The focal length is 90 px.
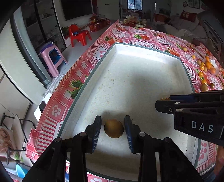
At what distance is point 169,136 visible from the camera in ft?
0.354

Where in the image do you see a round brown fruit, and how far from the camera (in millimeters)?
(114, 128), 105 millimeters

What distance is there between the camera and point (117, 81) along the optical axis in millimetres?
176

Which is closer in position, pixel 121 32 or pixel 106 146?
pixel 106 146

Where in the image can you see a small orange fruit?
[165, 98]

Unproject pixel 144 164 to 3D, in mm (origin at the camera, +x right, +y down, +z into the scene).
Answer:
(21, 47, 42)

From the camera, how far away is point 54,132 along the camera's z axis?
106 millimetres

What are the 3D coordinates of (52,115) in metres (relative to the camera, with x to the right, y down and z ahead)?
(-0.093, 0.031, 0.108)

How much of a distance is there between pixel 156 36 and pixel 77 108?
55.6cm

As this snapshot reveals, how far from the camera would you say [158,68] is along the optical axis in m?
0.199

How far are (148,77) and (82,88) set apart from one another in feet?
0.458

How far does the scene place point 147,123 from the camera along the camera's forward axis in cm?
12.5

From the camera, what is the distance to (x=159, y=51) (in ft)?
0.665

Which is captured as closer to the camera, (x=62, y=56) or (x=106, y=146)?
(x=106, y=146)

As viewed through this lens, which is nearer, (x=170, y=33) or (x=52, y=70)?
(x=52, y=70)

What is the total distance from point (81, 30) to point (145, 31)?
2.221m

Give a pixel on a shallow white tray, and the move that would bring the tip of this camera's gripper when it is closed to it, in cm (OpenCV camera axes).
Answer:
(146, 49), offset (9.9, -16.8, 8.1)

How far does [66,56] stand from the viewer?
1.382 m

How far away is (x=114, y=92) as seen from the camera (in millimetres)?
162

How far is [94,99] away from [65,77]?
0.218 feet
